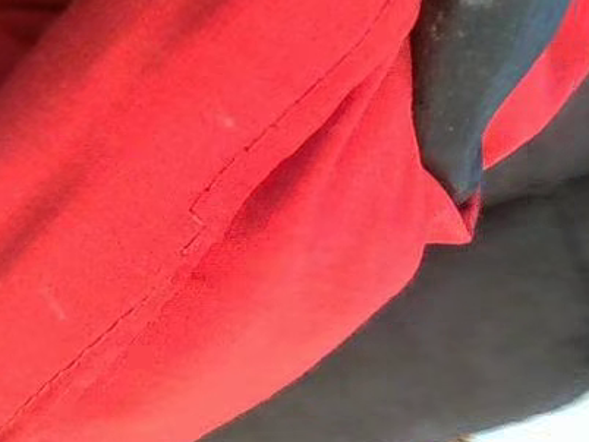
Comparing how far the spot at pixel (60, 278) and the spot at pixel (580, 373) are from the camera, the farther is the spot at pixel (580, 373).
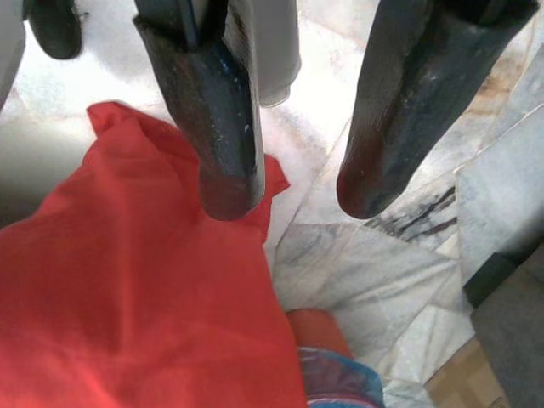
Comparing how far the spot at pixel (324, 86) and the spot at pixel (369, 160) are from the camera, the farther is the spot at pixel (324, 86).
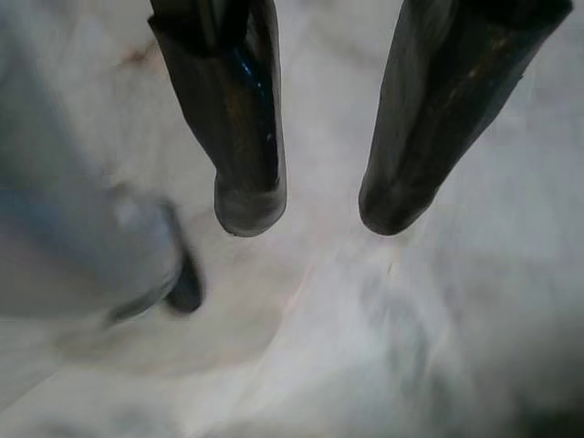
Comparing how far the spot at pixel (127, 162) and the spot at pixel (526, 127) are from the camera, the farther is the spot at pixel (526, 127).
